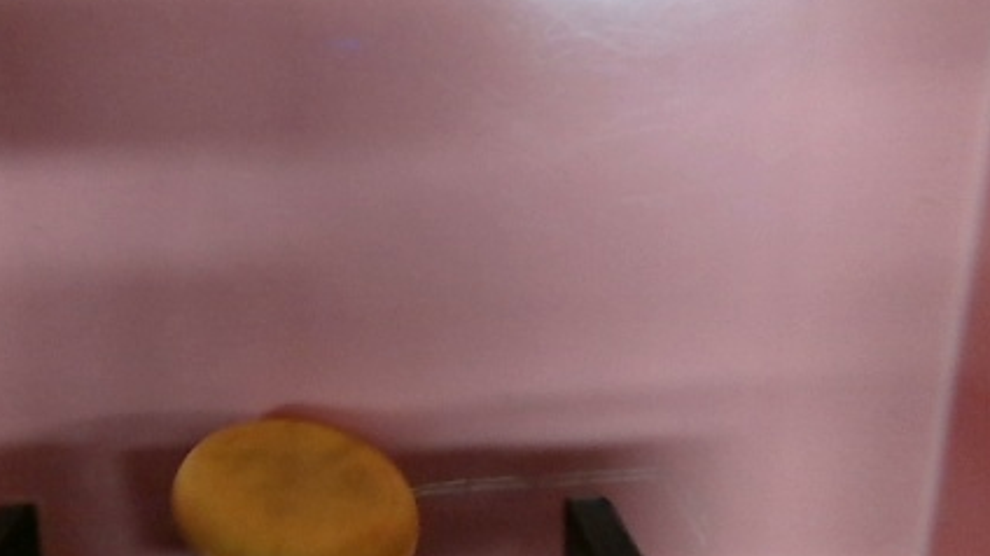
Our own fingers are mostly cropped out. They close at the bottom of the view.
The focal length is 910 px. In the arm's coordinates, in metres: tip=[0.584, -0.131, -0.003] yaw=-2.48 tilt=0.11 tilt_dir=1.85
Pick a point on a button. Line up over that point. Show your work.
Button: pixel (297, 512)
Where the gripper would land: (305, 540)
Error right in the image ≈ 0.000 m
Error up in the image ≈ 0.014 m
Image right, in the arm's axes = (cos(yaw), sin(yaw)) = (cos(-2.48), sin(-2.48)) = (-0.789, -0.614)
Image up, in the arm's axes = (-sin(yaw), cos(yaw)) = (0.614, -0.789)
Move = error right × image right + error up × image up = 0.000 × (-0.789, -0.614) + 0.014 × (0.614, -0.789) = (0.009, -0.011) m
New position = tip + move = (0.584, -0.131) + (0.009, -0.011) = (0.593, -0.142) m
Length of the move = √(0.009² + (-0.011)²) = 0.014 m
Lined up already (within 0.02 m)? 0.014 < 0.02, so yes
